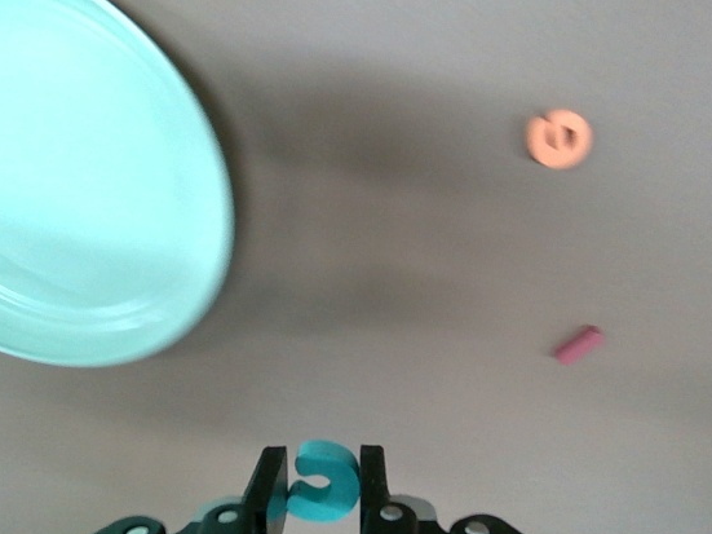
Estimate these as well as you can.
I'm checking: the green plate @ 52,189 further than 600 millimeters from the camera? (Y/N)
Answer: N
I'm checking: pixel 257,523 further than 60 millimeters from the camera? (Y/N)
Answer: Y
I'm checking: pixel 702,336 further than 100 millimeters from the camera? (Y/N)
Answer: Y
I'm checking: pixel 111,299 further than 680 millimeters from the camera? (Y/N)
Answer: N
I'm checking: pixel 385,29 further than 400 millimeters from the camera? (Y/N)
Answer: N
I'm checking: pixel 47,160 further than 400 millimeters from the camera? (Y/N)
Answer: N
